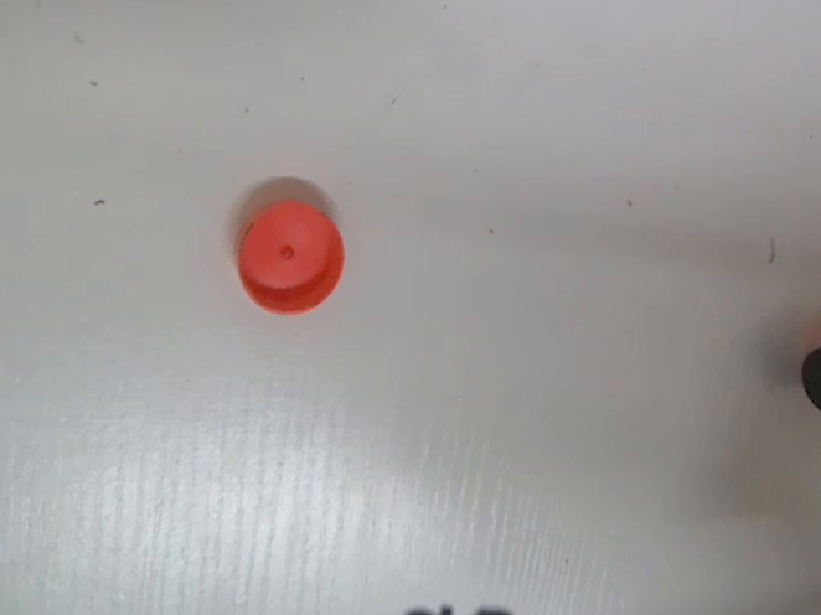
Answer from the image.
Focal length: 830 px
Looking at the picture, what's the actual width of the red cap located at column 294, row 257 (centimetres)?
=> 2.6
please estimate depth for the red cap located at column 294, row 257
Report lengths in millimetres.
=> 210
